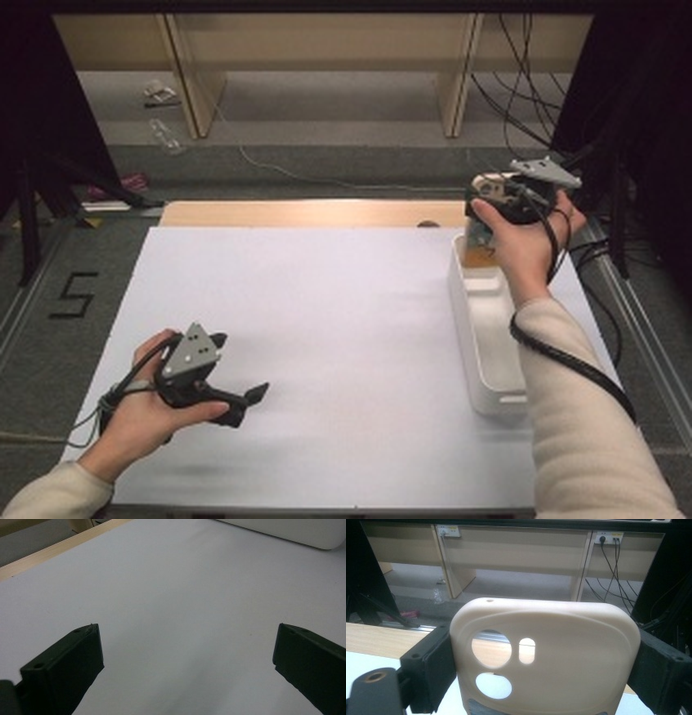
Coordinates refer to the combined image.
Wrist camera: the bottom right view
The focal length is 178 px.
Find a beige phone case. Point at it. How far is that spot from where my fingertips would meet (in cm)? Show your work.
Where the fingertips would meet: pixel (532, 627), depth ≈ 11.2 cm
Beige phone case: pixel (546, 657), depth ≈ 7.7 cm
Ahead = object depth − fingertip depth = 7.7 − 11.2 = -3.5 cm
Right of the fingertips ≈ 0.3 cm
Down from the fingertips ≈ 1.1 cm
Straight-line distance = √(ahead² + right² + down²) = √((-3.5)² + 0.3² + 1.1²) = 3.7 cm
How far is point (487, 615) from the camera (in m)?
0.074
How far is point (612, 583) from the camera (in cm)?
163.0
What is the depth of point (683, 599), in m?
0.881
